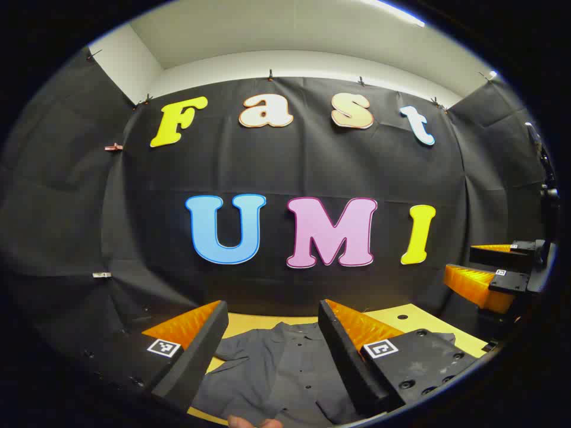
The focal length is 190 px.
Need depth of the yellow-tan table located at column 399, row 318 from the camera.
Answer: about 24.7 inches
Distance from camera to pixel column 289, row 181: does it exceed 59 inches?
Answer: no
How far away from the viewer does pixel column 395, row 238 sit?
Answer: about 27.3 inches
